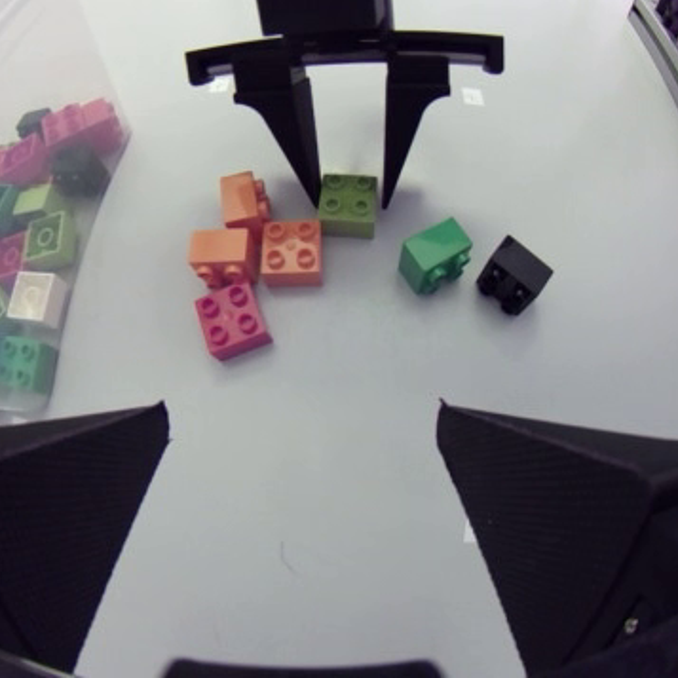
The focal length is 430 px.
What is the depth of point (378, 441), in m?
0.207
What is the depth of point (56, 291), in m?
0.239
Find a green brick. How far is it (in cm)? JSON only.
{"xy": [435, 257], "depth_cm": 20.3}
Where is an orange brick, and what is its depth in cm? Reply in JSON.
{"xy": [291, 259], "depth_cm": 22.6}
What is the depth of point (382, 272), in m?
0.237
